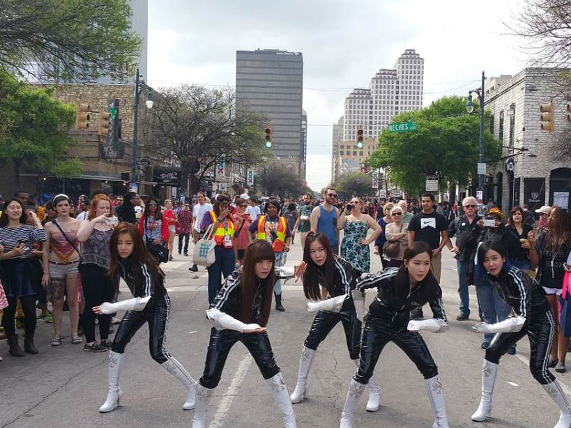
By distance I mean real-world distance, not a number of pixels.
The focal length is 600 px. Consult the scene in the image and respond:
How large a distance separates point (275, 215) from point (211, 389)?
6768 millimetres

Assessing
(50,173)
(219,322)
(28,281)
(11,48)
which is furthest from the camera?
(50,173)

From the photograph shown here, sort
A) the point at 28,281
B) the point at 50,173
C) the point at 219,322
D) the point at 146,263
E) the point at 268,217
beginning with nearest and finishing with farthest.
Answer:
the point at 219,322 → the point at 146,263 → the point at 28,281 → the point at 268,217 → the point at 50,173

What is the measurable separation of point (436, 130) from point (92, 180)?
25.4m

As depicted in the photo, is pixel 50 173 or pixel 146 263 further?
pixel 50 173

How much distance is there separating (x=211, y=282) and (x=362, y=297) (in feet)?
14.9

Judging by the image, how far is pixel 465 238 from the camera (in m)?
8.85

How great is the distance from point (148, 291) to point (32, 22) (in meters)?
9.99

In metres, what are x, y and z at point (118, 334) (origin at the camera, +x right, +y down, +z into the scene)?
(-1.42, 1.04, 5.25)

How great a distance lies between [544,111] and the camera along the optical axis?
55.3 ft

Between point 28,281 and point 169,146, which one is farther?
point 169,146

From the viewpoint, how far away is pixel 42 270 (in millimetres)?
7888

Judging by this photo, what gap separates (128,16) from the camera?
16.9 metres

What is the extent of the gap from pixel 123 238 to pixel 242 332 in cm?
167

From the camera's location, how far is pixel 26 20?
41.6ft

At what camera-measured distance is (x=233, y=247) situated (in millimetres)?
9472

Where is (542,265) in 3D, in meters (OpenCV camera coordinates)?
(3.00, 0.61, 6.74)

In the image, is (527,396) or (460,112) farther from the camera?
(460,112)

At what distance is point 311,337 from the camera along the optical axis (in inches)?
215

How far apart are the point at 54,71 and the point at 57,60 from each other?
0.74 metres

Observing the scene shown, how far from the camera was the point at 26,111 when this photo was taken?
3621cm

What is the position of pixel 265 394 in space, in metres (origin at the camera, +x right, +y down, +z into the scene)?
(-0.19, 1.69, 5.59)

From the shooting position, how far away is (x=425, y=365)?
14.5 feet
